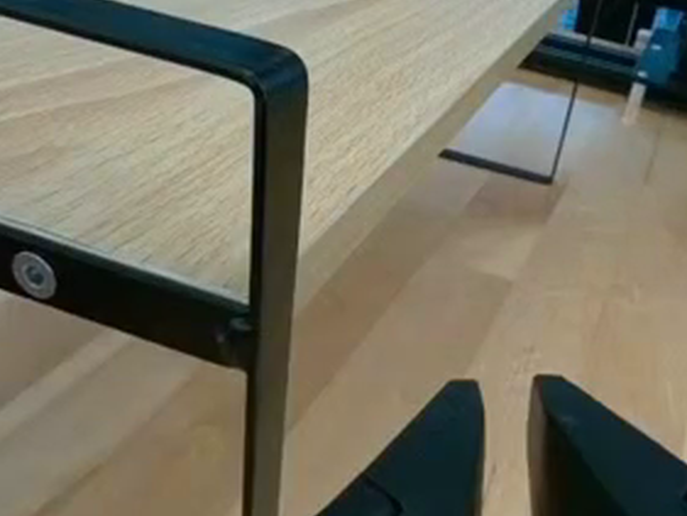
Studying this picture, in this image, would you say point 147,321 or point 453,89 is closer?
point 147,321

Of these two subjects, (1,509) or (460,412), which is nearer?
(460,412)

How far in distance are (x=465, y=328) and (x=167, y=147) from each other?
24.9cm

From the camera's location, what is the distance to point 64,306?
0.410ft

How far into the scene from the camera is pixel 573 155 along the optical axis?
0.579m

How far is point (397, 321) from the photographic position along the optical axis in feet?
1.256

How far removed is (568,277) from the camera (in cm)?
43.0

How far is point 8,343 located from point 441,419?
0.966ft

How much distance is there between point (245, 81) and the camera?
0.098 m

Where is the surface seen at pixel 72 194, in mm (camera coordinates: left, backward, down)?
(44, -137, -10)

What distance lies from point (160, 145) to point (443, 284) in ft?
0.897

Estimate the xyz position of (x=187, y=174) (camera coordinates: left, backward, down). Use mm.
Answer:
(28, -147, -15)

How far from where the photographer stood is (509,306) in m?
0.401

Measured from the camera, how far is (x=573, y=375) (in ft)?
1.170

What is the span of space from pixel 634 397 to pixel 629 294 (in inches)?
3.56

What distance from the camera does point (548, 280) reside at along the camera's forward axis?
42.6 cm

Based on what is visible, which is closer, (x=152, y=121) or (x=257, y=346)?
(x=257, y=346)

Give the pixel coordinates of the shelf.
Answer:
(135, 6)
